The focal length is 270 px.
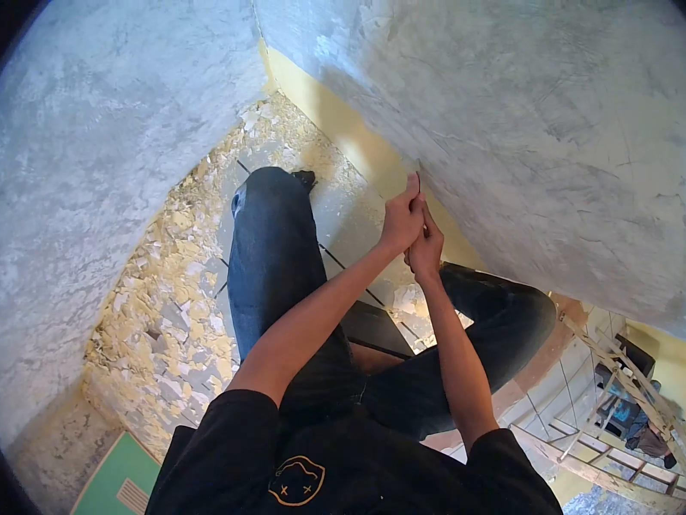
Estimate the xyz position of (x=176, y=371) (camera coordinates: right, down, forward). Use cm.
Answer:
(-72.3, 47.5, 88.9)

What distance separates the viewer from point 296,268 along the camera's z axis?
34.6 cm

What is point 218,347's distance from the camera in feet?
2.930

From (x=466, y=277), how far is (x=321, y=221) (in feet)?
1.598

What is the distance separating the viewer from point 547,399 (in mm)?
1013

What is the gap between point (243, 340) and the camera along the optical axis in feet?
1.190

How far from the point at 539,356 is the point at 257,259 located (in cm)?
134.0

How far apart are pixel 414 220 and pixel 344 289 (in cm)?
16.1

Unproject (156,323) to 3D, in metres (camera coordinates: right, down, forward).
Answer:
(-0.768, 0.262, 0.859)

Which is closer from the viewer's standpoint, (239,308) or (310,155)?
(239,308)

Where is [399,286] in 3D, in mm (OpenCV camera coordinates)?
(198, 103, 915)

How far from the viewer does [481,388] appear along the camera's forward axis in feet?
1.144

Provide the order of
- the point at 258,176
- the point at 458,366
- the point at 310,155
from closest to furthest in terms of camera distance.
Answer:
1. the point at 258,176
2. the point at 458,366
3. the point at 310,155

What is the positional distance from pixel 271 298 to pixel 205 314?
690mm

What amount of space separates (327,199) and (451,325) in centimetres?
59.4

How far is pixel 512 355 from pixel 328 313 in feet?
1.154

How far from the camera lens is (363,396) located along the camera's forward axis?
42.0 centimetres

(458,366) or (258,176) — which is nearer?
(258,176)

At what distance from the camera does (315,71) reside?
17.63 inches

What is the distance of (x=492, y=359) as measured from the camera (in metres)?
0.411

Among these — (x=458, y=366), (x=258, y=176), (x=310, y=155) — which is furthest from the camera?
(x=310, y=155)

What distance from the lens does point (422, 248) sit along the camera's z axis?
43.6cm
